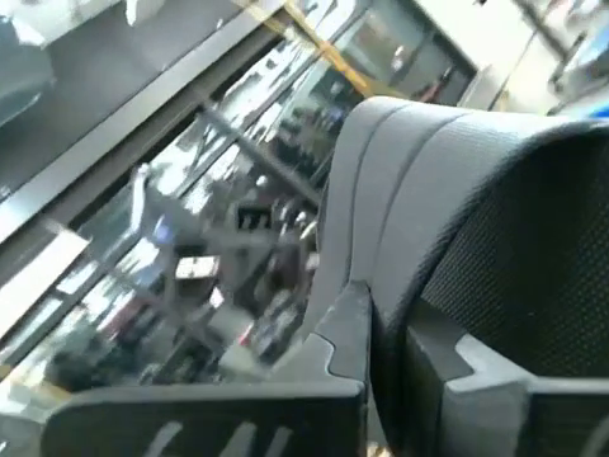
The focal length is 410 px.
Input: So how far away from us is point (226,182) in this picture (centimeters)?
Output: About 381 cm
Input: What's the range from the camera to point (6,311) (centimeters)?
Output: About 294 cm
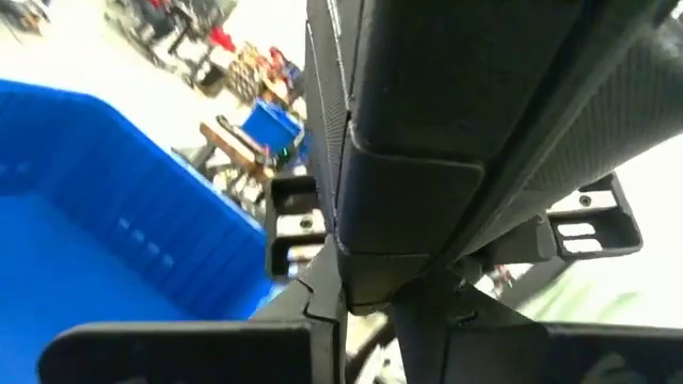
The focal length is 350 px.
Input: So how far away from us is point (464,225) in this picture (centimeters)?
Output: About 7 cm
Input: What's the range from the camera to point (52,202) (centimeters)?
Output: About 57 cm
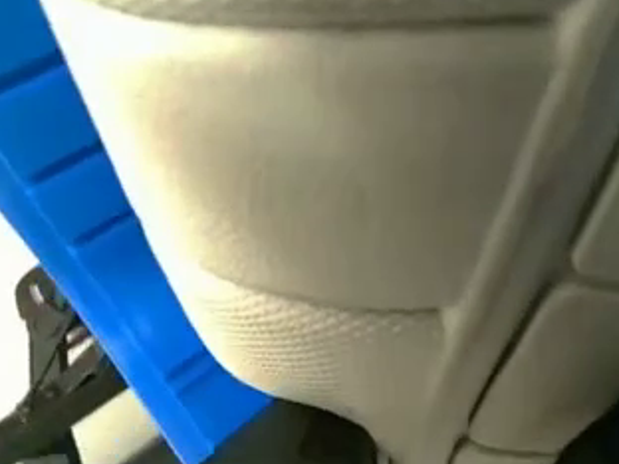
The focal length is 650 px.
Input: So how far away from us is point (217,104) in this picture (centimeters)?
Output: About 6 cm
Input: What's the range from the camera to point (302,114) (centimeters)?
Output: About 5 cm
